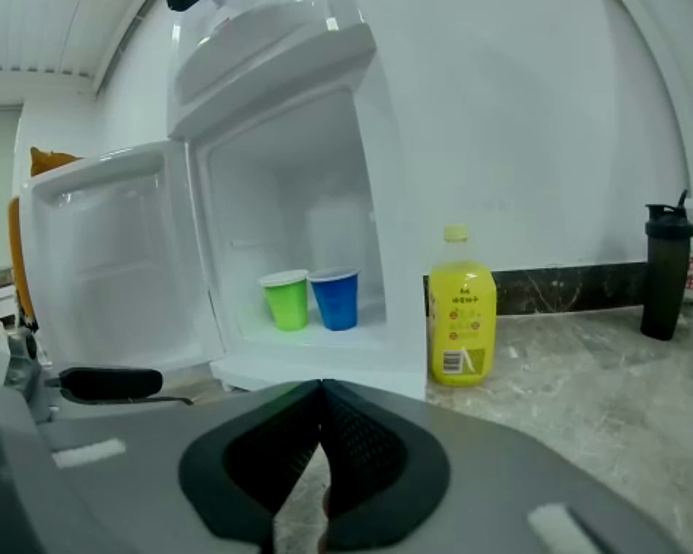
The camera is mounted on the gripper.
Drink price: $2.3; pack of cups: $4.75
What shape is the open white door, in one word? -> Rectangular
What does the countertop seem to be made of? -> Grey marble or stone
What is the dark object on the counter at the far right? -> It is a black bottle with a lid.
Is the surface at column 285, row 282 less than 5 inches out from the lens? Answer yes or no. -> No
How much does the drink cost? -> The drink costs $2.3.
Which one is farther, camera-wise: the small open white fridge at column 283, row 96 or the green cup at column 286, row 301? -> The green cup
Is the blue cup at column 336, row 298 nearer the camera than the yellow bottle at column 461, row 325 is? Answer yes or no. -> No
